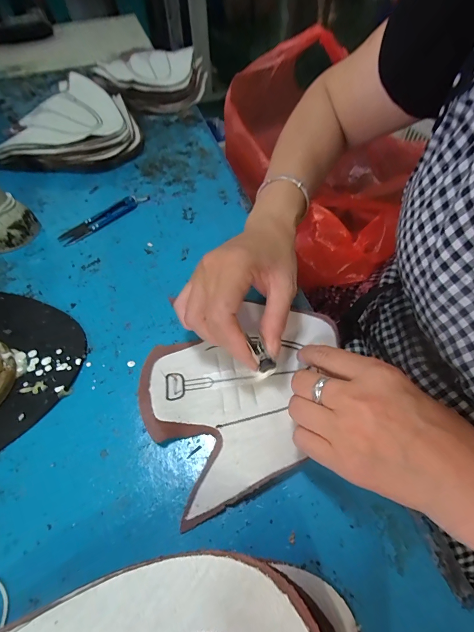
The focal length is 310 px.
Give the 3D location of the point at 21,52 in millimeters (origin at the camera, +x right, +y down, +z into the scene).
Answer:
(-697, -855, 1006)

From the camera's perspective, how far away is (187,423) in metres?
0.240

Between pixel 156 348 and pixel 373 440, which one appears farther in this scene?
pixel 156 348

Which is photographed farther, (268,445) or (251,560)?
(268,445)

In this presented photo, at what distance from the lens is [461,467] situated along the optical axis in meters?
0.163

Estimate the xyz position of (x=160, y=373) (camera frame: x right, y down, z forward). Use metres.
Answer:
(-0.066, 0.049, 0.266)

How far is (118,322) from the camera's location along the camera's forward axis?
302 millimetres

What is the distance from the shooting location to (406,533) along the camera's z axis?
0.651ft

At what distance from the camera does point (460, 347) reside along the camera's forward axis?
0.204 meters

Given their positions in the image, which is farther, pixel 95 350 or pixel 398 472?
pixel 95 350

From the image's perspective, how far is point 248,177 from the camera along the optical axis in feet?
1.710

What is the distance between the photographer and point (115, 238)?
1.232 ft

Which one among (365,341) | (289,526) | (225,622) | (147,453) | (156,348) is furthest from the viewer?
(365,341)

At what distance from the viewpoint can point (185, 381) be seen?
262 millimetres

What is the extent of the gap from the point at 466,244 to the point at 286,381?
155mm

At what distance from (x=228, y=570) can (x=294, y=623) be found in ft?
0.119

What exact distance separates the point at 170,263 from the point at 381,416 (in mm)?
263

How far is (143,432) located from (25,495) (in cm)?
8.7

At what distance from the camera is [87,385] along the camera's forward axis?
0.864 feet

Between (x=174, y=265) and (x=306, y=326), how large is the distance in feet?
0.538

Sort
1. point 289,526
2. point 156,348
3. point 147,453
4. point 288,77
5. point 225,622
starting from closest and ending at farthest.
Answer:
point 225,622 → point 289,526 → point 147,453 → point 156,348 → point 288,77

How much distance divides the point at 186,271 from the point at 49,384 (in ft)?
0.543

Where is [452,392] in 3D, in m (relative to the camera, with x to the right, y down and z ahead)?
(0.174, 0.062, 0.251)
